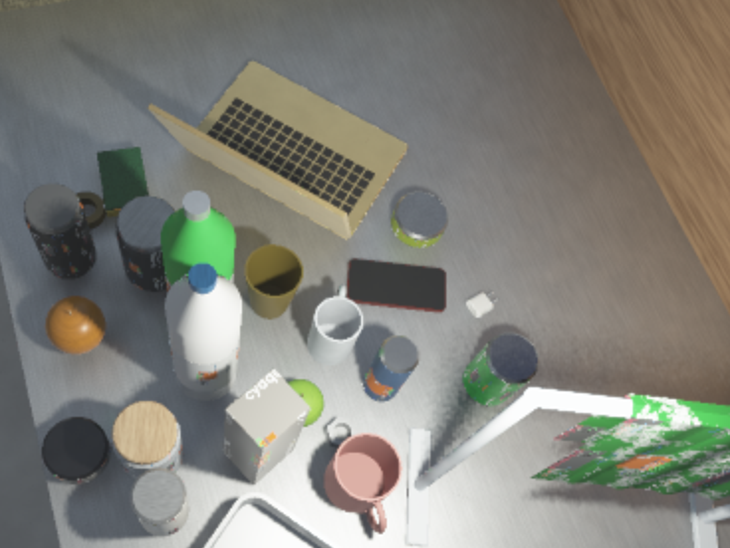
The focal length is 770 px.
- What's the camera's distance to the mug at (336, 324)? Use a full sentence.
- The distance from the camera to the mug at (336, 324) comes out to 114.0 cm.
- Does the surface at (141, 209) or the surface at (308, 134) sit farther from the camera? Answer in a sentence.
- Of the pair the surface at (141, 209) and the surface at (308, 134), the one farther out is the surface at (308, 134).
- Camera-to-cup at (272, 278) range? Answer in a sentence.
- From the lens, the cup at (272, 278) is about 113.7 cm away.
- Tell me the distance between the camera and the surface at (48, 231). Tell me briefly.
- The depth of the surface at (48, 231) is 97.7 cm.
- Check the photo: how much farther is the surface at (358, 120) than the surface at (411, 459)? Answer in a sentence.
- The front-to-back separation from the surface at (411, 459) back to the surface at (358, 120) is 23.9 cm.
